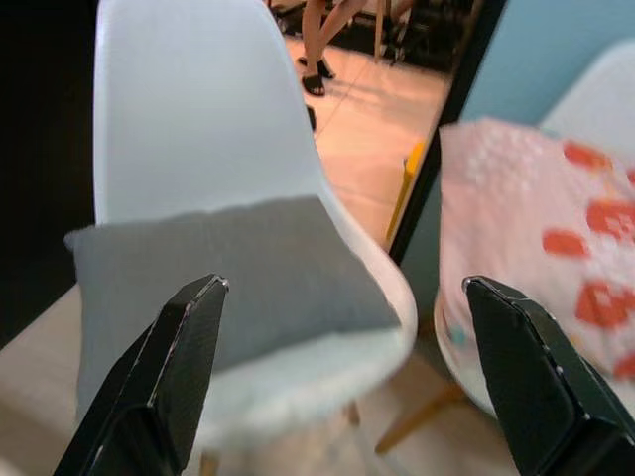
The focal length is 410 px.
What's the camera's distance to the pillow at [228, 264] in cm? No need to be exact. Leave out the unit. 53
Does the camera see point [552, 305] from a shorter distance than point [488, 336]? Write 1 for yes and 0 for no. 0
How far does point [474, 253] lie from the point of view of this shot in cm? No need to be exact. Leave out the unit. 57
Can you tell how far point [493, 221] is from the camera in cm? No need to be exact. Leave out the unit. 58
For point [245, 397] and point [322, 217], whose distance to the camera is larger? point [322, 217]
